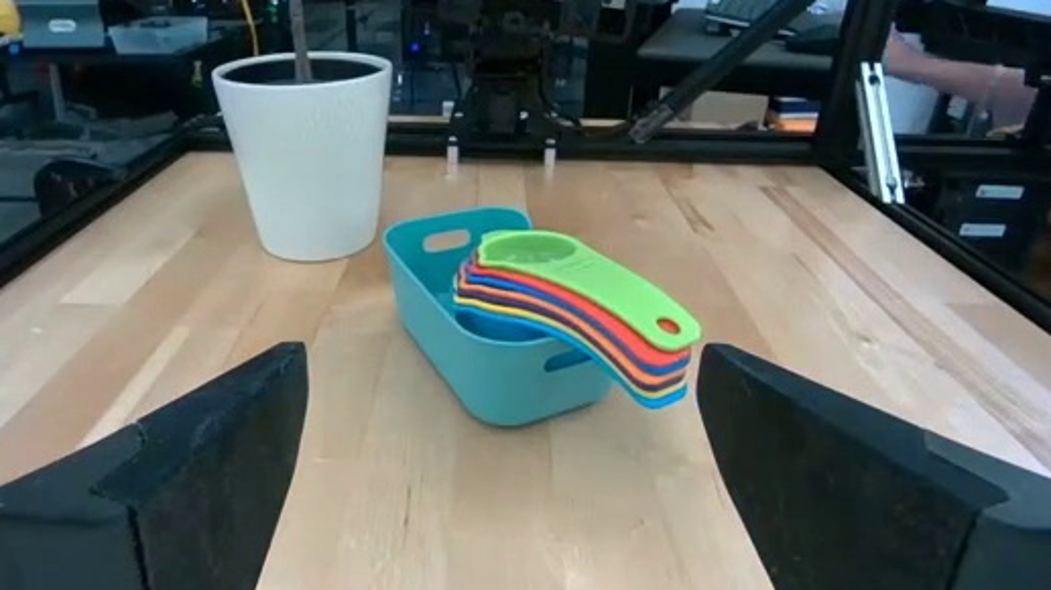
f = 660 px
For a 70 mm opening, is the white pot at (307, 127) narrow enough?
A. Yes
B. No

B

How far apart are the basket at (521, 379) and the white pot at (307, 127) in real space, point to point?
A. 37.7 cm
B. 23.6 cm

B

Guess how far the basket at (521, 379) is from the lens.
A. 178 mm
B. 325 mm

B

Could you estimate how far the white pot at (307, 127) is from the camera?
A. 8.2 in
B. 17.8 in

B

